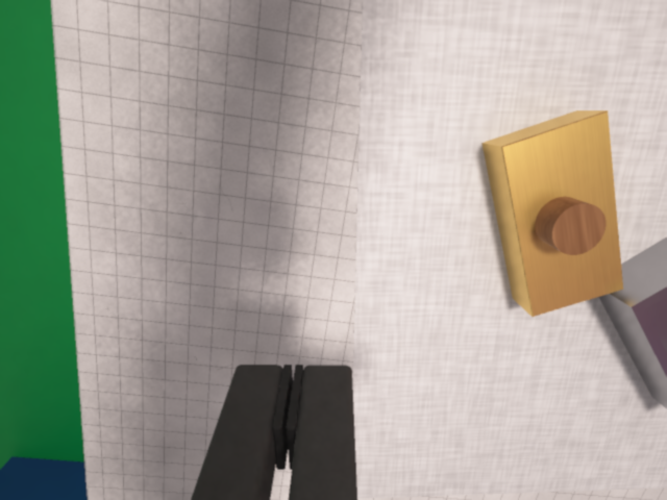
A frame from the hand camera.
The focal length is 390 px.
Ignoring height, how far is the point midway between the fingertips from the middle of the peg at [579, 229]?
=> roughly 0.130 m
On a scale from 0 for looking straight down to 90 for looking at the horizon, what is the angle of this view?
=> roughly 19°
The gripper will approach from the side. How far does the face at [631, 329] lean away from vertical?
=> roughly 0°
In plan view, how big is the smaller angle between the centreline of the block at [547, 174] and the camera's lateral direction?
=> roughly 72°
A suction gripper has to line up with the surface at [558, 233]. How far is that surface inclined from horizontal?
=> roughly 2°
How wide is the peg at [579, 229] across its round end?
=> roughly 0.025 m
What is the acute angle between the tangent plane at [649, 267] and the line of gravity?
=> roughly 0°
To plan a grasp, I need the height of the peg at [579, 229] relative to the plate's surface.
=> roughly 0.015 m
